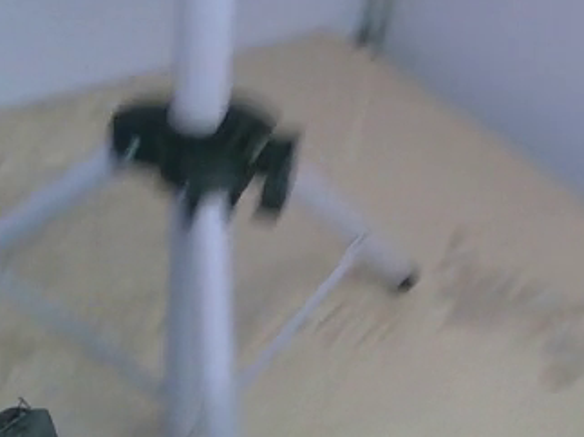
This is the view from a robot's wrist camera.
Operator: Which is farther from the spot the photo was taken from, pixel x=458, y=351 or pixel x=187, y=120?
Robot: Pixel x=458, y=351.
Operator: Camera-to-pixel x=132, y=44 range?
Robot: 718 millimetres.
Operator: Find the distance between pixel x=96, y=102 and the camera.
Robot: 695 millimetres.
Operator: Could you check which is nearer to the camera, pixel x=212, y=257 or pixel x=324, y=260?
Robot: Pixel x=212, y=257.
